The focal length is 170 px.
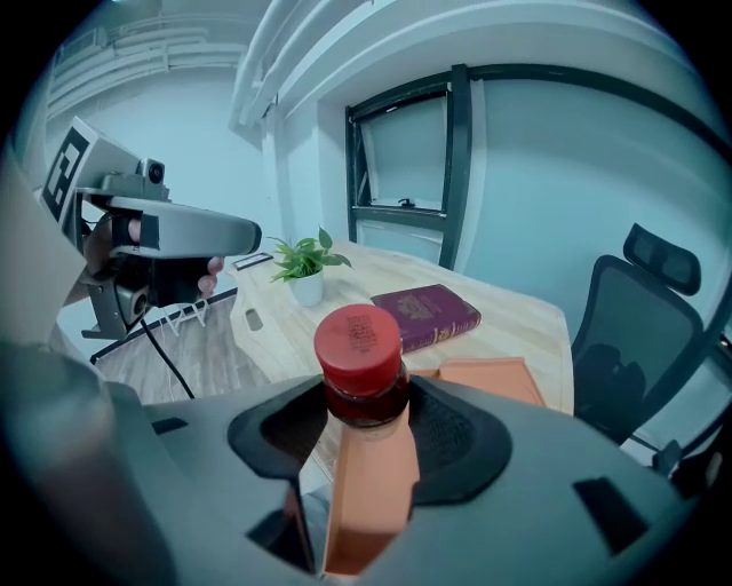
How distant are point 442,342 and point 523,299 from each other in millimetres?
412

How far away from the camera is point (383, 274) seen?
0.655m

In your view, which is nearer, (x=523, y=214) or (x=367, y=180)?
(x=523, y=214)

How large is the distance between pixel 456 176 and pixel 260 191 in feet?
6.366

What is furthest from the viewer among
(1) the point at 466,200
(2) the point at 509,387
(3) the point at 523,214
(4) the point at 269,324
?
(1) the point at 466,200

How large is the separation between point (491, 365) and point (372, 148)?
5.317ft

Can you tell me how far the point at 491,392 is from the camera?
180 mm

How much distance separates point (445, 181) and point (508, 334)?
2.744 feet

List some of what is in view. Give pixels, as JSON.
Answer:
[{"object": "small bottle", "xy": [359, 357]}]

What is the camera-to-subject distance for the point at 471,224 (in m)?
0.855

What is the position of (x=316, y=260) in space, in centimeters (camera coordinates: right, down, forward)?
(-13.3, -8.1, 42.6)

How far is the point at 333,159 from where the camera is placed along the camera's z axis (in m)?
1.146

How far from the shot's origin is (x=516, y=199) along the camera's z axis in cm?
63.7

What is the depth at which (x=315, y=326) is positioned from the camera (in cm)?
40.1

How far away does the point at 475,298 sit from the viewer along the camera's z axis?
1.638 feet

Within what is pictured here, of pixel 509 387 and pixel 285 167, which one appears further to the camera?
pixel 285 167

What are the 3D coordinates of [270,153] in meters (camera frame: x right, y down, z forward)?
(-0.948, -1.335, 1.275)

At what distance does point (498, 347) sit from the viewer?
12.75 inches
